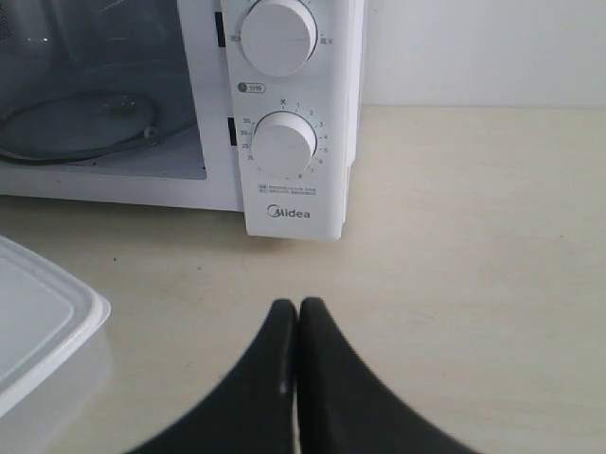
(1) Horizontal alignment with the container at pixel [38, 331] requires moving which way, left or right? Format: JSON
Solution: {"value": "left"}
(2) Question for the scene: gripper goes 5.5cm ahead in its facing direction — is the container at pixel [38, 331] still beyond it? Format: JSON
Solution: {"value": true}
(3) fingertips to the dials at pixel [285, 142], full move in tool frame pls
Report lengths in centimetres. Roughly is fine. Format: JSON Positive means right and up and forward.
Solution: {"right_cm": -1, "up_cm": 0, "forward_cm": 21}
